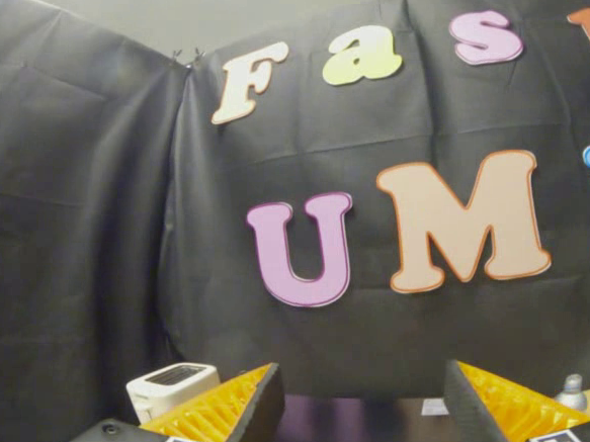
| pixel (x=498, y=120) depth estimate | 609 millimeters |
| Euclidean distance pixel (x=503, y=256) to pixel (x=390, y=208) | 274 millimeters |
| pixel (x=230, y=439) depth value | 80 millimeters |
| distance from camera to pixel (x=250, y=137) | 949 millimeters |
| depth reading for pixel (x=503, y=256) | 575 millimeters |
